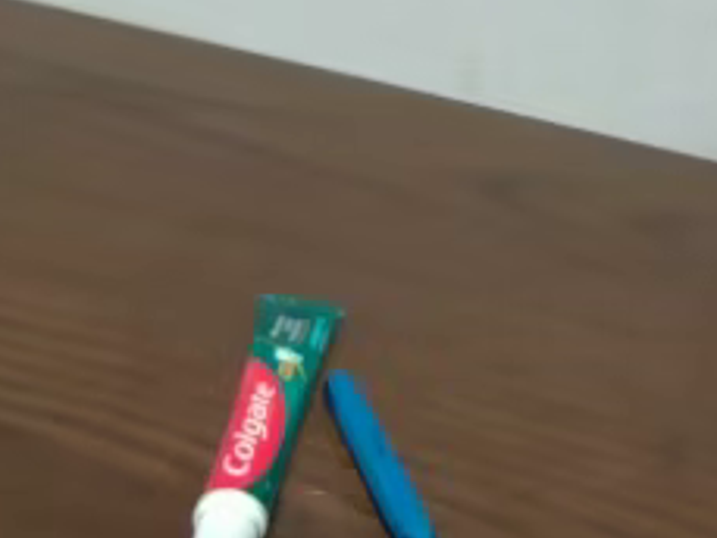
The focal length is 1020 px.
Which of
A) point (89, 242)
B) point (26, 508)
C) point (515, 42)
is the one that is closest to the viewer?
point (26, 508)

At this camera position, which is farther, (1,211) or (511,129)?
(511,129)

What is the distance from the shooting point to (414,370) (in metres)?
0.395

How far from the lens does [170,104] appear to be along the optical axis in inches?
21.92

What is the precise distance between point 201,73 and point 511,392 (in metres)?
0.300

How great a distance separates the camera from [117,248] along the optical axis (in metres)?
0.439

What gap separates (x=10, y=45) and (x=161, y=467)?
344 millimetres

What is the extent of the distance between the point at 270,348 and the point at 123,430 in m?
0.057

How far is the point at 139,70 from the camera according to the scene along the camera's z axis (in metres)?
0.589

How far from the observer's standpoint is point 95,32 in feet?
2.040

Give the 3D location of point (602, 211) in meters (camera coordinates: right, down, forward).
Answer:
(0.129, -0.031, 0.525)

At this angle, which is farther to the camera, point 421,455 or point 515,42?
point 515,42

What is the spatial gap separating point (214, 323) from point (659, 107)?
0.321 meters

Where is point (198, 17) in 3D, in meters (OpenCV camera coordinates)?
(-0.096, -0.154, 0.632)

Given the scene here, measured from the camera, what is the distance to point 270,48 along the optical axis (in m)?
0.631

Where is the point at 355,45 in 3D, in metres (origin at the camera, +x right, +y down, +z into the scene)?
(0.000, -0.135, 0.616)

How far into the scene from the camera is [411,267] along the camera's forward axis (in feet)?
1.500

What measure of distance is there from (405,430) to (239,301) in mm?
94

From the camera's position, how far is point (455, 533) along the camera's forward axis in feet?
1.075

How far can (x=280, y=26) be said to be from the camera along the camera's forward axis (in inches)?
24.48

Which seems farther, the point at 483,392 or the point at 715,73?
the point at 715,73

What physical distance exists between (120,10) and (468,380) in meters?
0.371

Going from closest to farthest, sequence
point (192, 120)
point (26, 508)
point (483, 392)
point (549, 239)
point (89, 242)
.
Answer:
1. point (26, 508)
2. point (483, 392)
3. point (89, 242)
4. point (549, 239)
5. point (192, 120)
